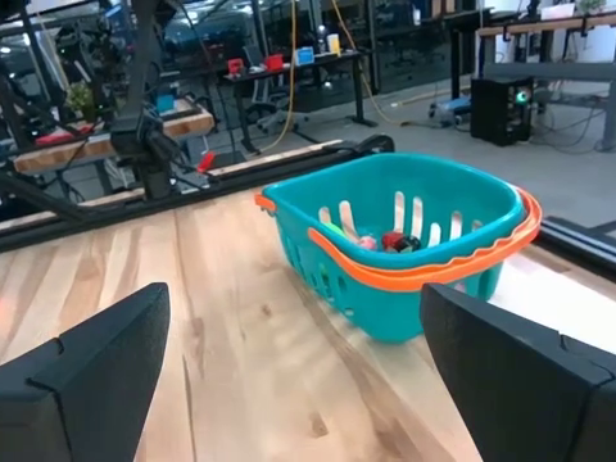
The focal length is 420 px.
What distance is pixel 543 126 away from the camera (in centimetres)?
365.6

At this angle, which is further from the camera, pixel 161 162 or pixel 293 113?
pixel 293 113

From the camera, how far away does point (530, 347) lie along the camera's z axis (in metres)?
0.08

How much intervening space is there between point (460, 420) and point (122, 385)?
0.25m

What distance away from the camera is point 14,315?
0.46m

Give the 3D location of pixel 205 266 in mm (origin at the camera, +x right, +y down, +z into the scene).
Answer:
(-125, 43, 503)

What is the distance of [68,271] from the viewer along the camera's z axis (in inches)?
21.29

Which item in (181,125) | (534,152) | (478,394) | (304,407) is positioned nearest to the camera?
(478,394)

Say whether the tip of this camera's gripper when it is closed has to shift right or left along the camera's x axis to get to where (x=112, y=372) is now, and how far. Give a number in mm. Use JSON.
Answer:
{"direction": "left", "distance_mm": 35}

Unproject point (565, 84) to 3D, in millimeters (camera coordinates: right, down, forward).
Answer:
(2046, -1177, 3526)

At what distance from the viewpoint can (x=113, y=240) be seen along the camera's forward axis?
621mm

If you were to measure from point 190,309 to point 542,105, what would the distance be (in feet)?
13.10

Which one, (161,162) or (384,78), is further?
(384,78)

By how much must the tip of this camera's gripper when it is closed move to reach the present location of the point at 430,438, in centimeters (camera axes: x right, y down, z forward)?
(7.4, 10.7, 15.0)

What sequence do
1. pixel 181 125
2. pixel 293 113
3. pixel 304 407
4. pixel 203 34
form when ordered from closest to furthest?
pixel 304 407, pixel 181 125, pixel 203 34, pixel 293 113

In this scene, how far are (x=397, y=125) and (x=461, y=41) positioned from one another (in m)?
0.97

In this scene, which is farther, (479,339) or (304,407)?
(304,407)

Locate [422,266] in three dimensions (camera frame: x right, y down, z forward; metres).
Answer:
(0.072, 0.022, 0.273)

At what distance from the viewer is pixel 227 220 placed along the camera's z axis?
2.065 feet

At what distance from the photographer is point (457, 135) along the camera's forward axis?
3.92 meters

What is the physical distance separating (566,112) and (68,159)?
383.9 cm

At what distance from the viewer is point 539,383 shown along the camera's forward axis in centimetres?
7.7

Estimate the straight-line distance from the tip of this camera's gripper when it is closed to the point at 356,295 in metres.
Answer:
0.22

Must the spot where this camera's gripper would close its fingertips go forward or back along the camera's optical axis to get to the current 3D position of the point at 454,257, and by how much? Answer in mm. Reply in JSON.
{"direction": "forward", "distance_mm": 169}

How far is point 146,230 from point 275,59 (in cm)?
399.6

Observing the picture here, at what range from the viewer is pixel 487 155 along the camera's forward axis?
3312 mm

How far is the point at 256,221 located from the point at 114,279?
0.21 meters
